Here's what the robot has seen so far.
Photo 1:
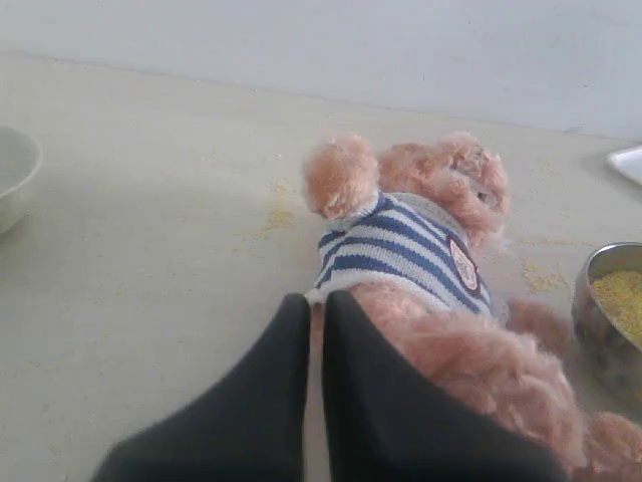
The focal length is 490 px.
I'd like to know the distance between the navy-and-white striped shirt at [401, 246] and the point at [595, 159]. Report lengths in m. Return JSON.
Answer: {"result_m": 0.465}
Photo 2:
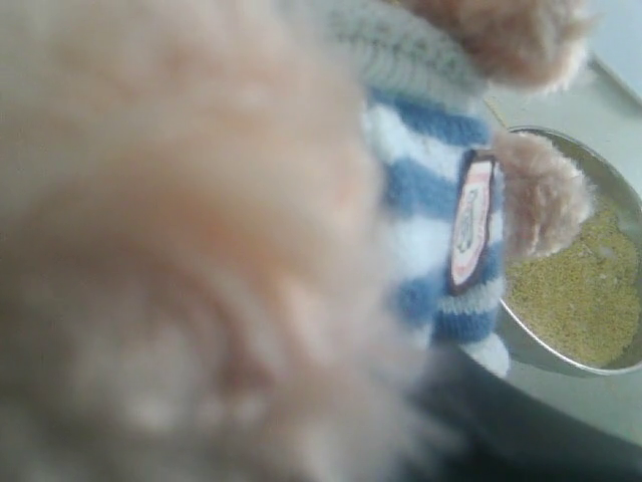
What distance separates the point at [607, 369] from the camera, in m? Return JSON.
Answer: {"result_m": 0.247}
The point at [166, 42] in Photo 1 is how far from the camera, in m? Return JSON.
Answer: {"result_m": 0.622}
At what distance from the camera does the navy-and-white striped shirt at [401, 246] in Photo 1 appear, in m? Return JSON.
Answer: {"result_m": 0.256}
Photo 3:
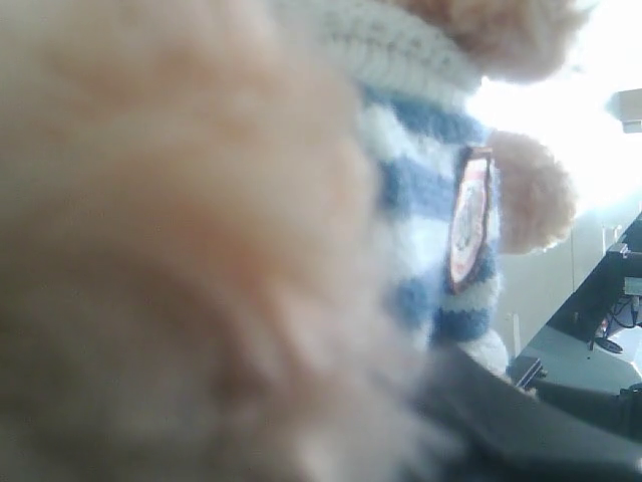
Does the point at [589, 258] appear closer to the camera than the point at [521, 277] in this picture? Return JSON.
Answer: {"result": false}
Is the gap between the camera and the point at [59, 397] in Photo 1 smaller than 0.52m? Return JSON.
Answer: {"result": true}
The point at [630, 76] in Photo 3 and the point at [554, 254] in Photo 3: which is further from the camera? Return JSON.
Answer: {"result": "point at [630, 76] in Photo 3"}
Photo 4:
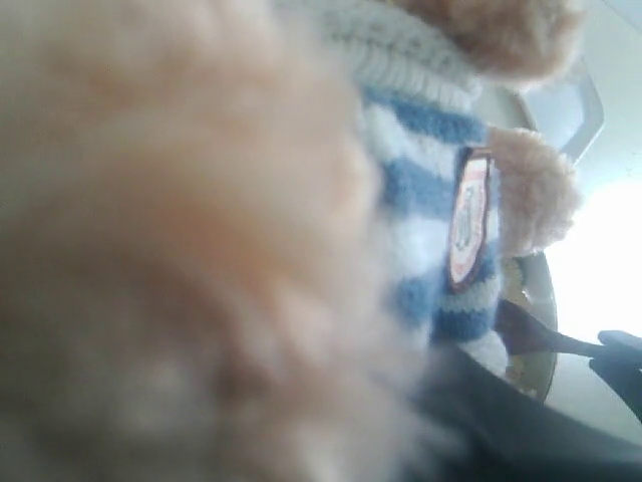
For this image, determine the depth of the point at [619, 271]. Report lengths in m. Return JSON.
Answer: {"result_m": 0.547}
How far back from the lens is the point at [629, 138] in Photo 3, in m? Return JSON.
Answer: {"result_m": 1.201}
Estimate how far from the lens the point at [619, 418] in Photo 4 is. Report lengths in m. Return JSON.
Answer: {"result_m": 0.475}
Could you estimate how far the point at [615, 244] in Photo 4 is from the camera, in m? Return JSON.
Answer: {"result_m": 0.556}
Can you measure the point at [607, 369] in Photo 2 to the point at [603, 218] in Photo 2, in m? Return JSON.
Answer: {"result_m": 0.095}
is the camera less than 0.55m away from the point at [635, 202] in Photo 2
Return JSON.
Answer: {"result": true}
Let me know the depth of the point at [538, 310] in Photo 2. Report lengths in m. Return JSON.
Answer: {"result_m": 0.261}
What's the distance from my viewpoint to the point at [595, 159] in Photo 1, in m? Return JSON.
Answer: {"result_m": 0.607}
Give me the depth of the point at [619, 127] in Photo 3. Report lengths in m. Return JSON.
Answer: {"result_m": 1.097}
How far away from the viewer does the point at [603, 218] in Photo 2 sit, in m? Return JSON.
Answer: {"result_m": 0.299}
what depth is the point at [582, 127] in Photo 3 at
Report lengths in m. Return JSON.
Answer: {"result_m": 0.835}
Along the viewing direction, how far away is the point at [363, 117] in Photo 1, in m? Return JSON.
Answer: {"result_m": 0.628}
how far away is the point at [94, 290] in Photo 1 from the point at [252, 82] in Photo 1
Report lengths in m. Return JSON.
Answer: {"result_m": 0.395}
